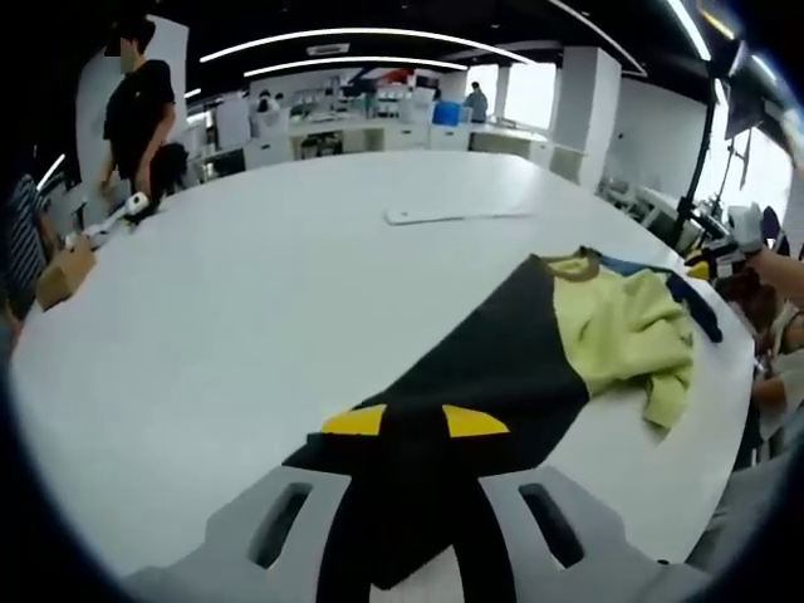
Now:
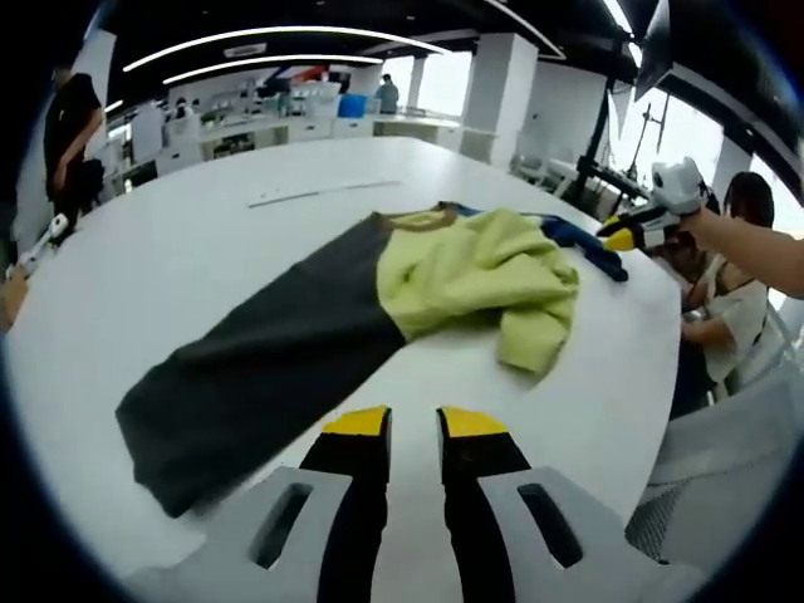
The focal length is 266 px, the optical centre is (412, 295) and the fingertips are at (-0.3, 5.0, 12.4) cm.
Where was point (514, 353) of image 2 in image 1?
[657, 414]
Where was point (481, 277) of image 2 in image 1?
[641, 343]
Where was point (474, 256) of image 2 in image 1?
[627, 319]
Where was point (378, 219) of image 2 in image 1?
[538, 263]
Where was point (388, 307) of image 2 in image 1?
[577, 368]
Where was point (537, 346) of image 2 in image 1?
[672, 408]
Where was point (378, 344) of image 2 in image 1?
[573, 406]
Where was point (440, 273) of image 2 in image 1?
[618, 340]
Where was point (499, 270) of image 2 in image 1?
[646, 335]
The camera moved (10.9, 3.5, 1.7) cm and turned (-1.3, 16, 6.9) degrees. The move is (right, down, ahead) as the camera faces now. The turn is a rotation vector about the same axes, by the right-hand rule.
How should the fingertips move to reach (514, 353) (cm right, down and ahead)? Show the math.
Same point in image 1: (657, 414)
Lens distortion: too large to triangulate
Depth: about 18.2 cm
Right of the camera: about 7.5 cm
Down from the camera: about 4.3 cm
From the fingertips = (right, down, depth) - fingertips = (7.5, 4.3, 18.2) - (-0.3, 5.0, 12.4) = (7.8, -0.7, 5.8) cm
Would closing now pinch that exact spot? no
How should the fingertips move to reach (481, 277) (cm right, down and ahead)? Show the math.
Same point in image 1: (641, 343)
Lens distortion: too large to triangulate
Depth: about 23.4 cm
Right of the camera: about 6.3 cm
Down from the camera: about -1.6 cm
From the fingertips = (right, down, depth) - fingertips = (6.3, -1.6, 23.4) - (-0.3, 5.0, 12.4) = (6.6, -6.6, 11.0) cm
Would closing now pinch that exact spot? no
